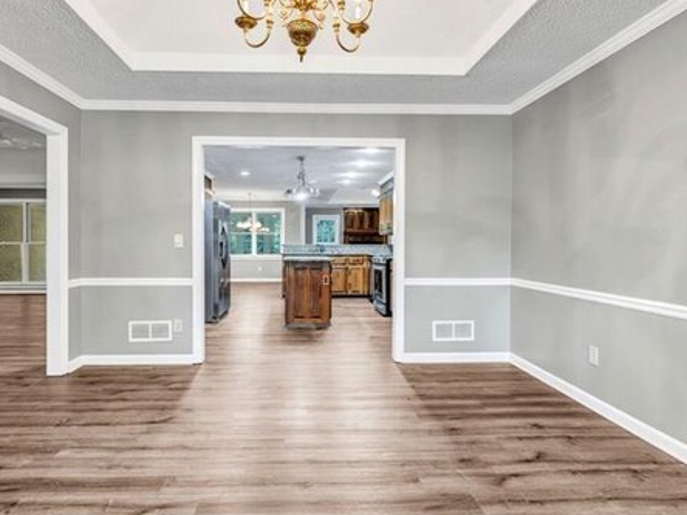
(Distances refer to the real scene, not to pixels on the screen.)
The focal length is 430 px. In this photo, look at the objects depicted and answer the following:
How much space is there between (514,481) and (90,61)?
391 cm

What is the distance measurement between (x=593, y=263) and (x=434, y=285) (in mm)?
1470

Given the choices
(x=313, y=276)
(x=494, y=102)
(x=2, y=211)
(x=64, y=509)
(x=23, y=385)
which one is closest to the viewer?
(x=64, y=509)

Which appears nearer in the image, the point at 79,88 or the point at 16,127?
the point at 79,88

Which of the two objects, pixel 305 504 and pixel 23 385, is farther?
pixel 23 385

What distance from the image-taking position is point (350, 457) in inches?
95.7

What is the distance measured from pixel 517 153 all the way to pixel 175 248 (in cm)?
347

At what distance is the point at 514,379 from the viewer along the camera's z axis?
3.88m

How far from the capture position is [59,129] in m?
3.56

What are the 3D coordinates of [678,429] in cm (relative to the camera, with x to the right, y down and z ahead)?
(188, 97, 255)

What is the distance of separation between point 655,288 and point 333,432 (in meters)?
2.16

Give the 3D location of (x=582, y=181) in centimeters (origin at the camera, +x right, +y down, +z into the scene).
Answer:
(179, -57, 333)

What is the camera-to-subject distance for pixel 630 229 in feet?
9.47

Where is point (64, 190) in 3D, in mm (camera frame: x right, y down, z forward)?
(-2534, -603, 3678)

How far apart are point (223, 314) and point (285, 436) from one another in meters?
4.61

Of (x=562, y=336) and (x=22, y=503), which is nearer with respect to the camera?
(x=22, y=503)

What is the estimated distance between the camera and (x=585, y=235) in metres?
3.32

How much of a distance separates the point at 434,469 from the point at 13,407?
2964 mm

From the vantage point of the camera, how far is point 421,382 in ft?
12.3

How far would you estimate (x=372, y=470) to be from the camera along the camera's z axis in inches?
90.1

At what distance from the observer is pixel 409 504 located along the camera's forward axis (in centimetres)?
201

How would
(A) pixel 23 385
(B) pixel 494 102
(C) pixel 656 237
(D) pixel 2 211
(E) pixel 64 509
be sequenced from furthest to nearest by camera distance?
(D) pixel 2 211
(B) pixel 494 102
(A) pixel 23 385
(C) pixel 656 237
(E) pixel 64 509

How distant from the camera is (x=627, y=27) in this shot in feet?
9.16
